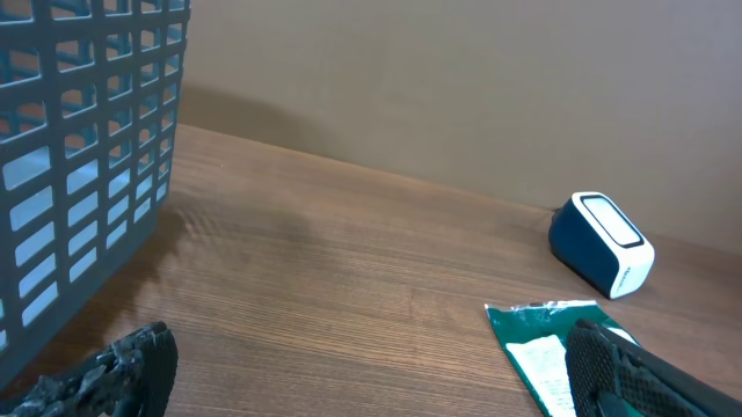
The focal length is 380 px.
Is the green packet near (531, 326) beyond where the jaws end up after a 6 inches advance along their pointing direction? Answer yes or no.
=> yes
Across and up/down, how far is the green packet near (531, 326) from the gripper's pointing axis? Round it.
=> The gripper should go 0.16 meters to the right and 0.19 meters down.
